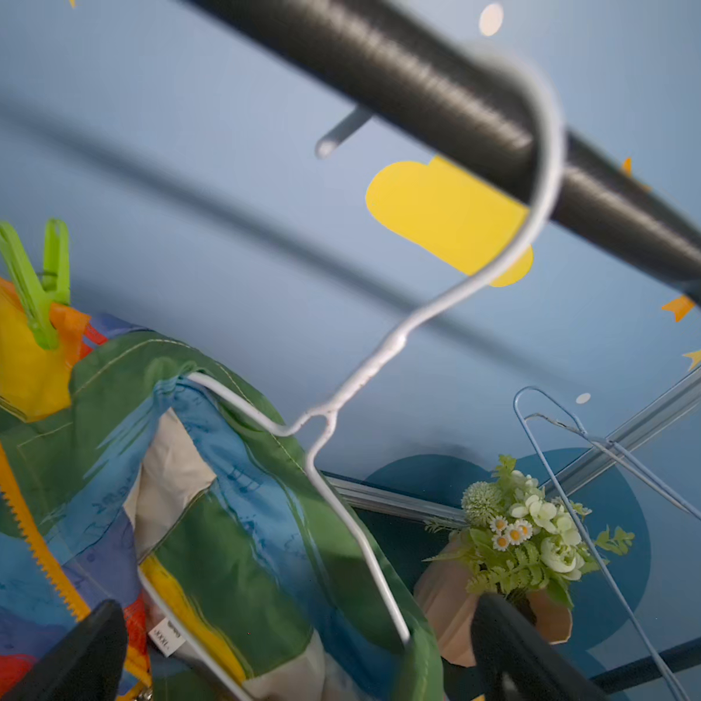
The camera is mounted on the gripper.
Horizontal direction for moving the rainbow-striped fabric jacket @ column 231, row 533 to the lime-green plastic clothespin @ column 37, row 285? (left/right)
Left
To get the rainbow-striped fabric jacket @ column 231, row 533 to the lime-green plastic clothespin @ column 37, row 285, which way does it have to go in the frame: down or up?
Up
